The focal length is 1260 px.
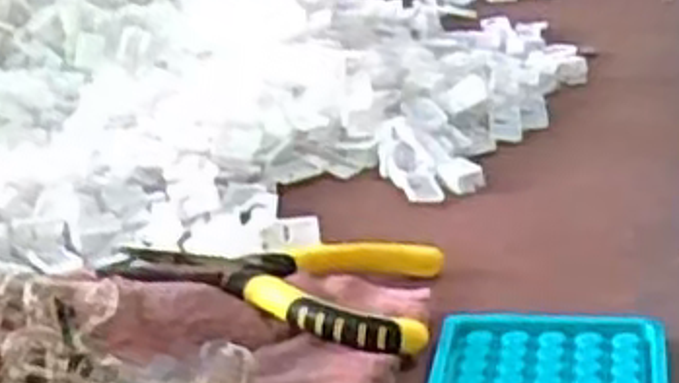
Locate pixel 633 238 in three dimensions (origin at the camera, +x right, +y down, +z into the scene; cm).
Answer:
(15.0, 2.4, 64.0)

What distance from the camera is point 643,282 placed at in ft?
1.95

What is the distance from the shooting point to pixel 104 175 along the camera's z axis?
0.73 m

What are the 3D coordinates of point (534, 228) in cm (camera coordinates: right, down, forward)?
(10.4, 2.0, 67.2)

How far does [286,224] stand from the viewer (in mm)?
649

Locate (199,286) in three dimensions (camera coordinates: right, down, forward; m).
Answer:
(-0.063, 0.043, 0.577)

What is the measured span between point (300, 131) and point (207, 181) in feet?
0.25

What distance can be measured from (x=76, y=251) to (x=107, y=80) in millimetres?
191

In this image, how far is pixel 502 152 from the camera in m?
0.76

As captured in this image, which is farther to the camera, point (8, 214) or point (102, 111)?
point (102, 111)

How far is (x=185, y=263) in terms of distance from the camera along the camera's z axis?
59.6 centimetres

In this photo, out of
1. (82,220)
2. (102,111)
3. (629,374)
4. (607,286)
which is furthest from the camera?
(102,111)

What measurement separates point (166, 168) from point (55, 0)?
0.27m

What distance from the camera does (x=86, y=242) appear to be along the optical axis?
2.243 ft

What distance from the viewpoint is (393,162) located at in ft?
2.42

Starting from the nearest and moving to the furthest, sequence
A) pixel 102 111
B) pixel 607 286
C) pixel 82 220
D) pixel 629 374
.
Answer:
pixel 629 374
pixel 607 286
pixel 82 220
pixel 102 111

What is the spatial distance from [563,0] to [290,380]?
0.60 metres

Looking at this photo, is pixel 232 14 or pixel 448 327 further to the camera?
pixel 232 14

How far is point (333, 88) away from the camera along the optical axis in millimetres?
787

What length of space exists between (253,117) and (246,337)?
23.4cm

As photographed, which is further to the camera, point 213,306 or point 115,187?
point 115,187

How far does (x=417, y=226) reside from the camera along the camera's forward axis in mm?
694

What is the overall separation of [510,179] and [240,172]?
0.16 m
